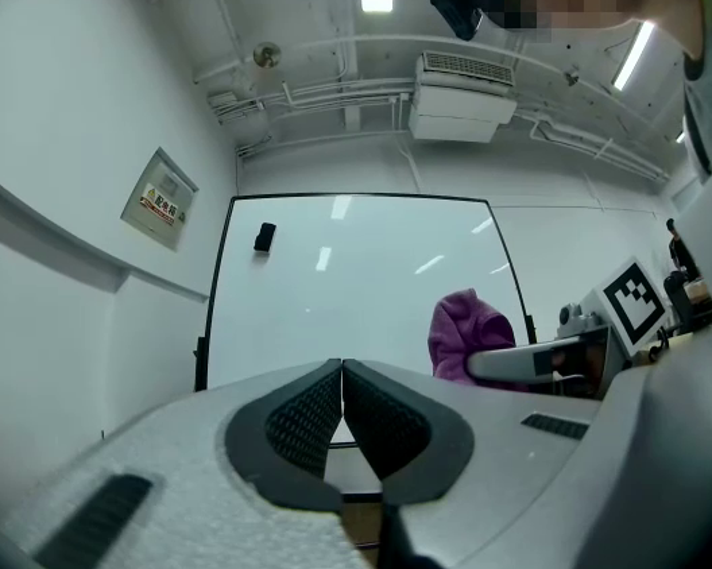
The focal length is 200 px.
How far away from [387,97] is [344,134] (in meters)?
0.570

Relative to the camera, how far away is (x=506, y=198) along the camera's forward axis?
5.447 feet

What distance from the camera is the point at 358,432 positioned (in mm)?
91

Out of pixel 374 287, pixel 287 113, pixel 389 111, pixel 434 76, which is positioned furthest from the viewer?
pixel 389 111

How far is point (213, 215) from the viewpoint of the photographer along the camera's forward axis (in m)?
1.421

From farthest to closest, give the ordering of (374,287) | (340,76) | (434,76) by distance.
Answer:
(340,76) > (434,76) > (374,287)

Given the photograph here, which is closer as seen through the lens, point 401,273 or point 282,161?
point 401,273

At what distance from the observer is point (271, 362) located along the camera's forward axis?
0.586m

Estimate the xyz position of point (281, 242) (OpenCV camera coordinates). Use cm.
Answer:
(-27.2, -15.2, 69.7)

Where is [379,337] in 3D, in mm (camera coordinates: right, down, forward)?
(76, 171, 652)

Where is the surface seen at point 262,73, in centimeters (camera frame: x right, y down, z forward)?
(-77.9, -180.3, 108.5)

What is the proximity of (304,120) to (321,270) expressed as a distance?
194.9 cm

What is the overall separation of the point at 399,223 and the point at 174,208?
1.459 metres

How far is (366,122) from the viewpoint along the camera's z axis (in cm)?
178.7

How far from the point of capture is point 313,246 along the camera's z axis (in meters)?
0.709

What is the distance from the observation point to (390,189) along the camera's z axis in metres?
1.686

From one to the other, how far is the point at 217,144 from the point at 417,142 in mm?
2001

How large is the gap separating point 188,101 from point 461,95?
88.07 inches

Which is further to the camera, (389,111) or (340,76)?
(389,111)

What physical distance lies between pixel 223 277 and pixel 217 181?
4.620ft

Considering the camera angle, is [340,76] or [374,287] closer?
[374,287]

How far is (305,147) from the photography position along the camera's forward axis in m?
1.811

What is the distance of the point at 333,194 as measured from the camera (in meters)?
0.786
